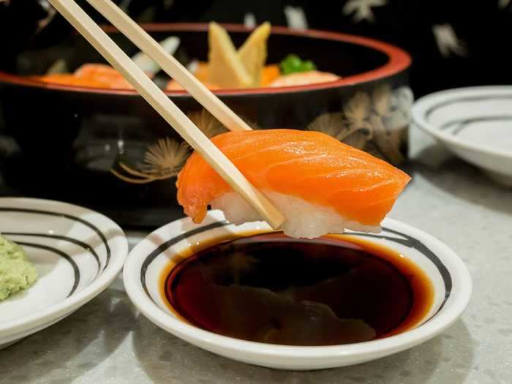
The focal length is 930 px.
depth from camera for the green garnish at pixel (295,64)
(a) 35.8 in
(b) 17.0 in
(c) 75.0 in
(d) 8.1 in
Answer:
(b)
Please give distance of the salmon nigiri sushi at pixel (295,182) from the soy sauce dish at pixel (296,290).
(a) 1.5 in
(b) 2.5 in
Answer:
(a)
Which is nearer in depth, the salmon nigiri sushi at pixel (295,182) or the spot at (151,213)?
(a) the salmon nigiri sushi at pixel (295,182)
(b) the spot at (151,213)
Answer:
(a)
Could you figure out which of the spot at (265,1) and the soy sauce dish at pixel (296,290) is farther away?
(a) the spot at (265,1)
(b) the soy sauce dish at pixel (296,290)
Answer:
(a)
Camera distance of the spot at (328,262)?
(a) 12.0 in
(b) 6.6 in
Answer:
(a)
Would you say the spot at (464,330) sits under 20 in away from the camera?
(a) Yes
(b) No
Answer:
(a)
